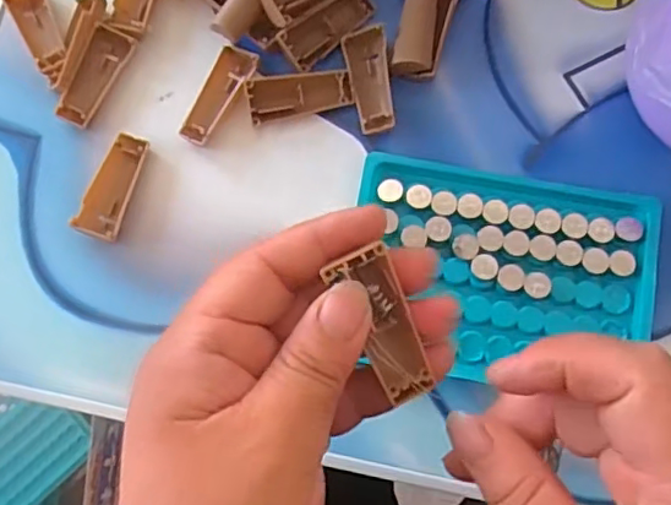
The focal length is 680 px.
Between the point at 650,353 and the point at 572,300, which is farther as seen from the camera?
the point at 572,300

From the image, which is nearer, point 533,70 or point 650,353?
point 650,353

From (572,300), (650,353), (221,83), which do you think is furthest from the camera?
(221,83)

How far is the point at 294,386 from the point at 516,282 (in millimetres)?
139

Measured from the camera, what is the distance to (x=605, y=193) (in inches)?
12.09

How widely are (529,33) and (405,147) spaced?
85mm

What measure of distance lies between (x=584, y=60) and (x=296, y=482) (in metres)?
0.248

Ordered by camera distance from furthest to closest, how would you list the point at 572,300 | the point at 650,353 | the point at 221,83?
the point at 221,83, the point at 572,300, the point at 650,353

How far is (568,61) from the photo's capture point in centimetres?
32.7

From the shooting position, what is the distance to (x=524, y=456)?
0.629 ft

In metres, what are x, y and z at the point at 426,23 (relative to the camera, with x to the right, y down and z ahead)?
(0.042, -0.106, 0.316)

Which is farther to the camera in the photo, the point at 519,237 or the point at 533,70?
the point at 533,70

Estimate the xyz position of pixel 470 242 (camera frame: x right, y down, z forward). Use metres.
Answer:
(0.059, -0.005, 0.299)

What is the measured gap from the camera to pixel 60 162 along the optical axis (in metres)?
0.321

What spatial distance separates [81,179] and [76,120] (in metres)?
0.028

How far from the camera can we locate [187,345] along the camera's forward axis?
7.49 inches

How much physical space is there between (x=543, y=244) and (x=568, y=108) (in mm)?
72

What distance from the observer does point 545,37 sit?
33.0cm

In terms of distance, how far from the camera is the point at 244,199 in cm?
31.8

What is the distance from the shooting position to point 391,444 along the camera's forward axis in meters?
0.280

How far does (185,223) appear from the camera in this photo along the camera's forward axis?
1.033 ft

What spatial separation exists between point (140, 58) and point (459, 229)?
176mm

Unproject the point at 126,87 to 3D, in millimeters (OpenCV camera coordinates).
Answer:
(-101, -79, 328)
